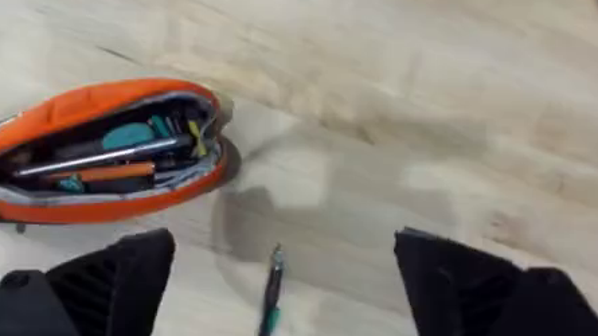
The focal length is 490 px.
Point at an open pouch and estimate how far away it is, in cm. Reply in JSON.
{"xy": [82, 152], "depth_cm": 39.3}
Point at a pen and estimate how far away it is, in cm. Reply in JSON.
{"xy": [268, 313], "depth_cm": 43.8}
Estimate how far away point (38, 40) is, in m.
0.416
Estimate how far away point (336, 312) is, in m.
0.445
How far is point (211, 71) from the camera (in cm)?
42.2
